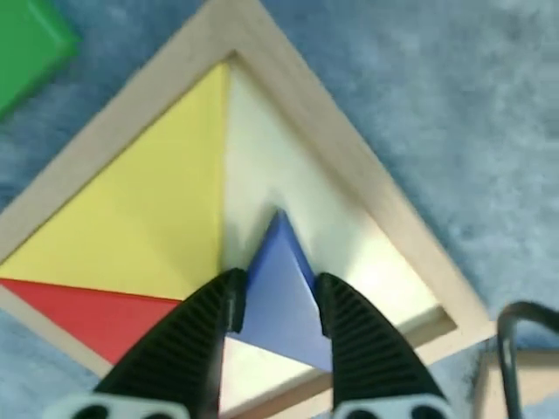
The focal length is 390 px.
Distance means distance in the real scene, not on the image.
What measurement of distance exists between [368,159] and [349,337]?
4.4 cm

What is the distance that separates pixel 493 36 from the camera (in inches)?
3.55

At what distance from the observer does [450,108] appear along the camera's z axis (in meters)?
0.098

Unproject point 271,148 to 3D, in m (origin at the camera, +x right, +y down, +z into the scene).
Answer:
(-0.005, -0.016, 0.102)

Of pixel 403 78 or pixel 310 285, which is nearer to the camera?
pixel 403 78

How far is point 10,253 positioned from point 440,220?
12.6cm

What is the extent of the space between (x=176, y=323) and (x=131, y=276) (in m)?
0.034

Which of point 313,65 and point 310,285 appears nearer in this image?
point 313,65

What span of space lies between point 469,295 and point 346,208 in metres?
0.046

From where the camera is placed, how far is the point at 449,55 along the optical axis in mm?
92

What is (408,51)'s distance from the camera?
0.303ft

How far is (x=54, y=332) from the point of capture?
0.129 meters

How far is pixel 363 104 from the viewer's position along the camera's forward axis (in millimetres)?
98

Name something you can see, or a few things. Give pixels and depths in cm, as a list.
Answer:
- blue triangle (278, 292): 11.6 cm

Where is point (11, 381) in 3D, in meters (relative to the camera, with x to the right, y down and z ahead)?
(-0.109, 0.068, 0.154)

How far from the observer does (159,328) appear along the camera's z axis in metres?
0.092

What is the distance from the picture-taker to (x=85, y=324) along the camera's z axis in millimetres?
127
